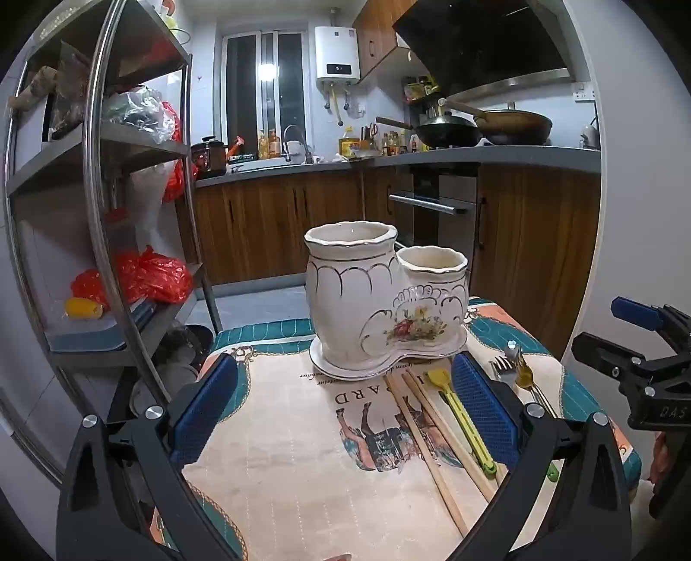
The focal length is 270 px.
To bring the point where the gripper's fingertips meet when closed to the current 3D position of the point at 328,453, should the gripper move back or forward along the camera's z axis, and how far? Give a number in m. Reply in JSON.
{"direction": "forward", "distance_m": 0.056}

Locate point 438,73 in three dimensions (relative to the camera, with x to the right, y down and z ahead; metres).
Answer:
(0.554, -1.214, 1.107)

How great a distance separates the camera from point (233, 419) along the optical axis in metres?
0.217

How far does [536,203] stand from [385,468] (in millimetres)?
581

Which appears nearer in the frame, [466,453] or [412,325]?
[466,453]

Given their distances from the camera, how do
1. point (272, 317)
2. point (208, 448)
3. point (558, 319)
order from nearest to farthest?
1. point (208, 448)
2. point (558, 319)
3. point (272, 317)

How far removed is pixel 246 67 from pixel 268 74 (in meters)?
0.218

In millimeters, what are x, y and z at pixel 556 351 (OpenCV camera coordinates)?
(476, 152, 433)

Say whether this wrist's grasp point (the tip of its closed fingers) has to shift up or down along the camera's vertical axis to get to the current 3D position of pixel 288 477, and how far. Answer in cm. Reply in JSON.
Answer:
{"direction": "down", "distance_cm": 11.6}

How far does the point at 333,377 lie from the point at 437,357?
0.114 metres

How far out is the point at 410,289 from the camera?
24.3 centimetres

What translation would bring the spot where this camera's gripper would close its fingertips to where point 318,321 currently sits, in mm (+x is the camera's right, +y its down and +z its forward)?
(-22, 0, 112)

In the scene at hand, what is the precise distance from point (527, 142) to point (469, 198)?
1.209 ft

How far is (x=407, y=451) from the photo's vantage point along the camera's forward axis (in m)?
0.182

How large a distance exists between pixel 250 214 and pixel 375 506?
5.265ft

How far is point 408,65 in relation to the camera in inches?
51.17

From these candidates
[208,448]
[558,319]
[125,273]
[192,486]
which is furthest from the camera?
[125,273]

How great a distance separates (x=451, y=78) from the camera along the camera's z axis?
1070 millimetres

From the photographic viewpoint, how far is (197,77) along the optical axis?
136.1cm

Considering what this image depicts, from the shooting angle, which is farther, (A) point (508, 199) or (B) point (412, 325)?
(A) point (508, 199)

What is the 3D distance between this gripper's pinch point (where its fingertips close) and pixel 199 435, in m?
0.079

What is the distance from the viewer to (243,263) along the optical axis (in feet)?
5.318

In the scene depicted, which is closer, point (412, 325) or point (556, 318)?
point (412, 325)

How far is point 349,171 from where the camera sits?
5.120ft

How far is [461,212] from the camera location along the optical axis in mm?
717

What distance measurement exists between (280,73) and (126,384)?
7.966 ft

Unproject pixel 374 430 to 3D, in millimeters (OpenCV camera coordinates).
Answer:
(28, 130, 207)
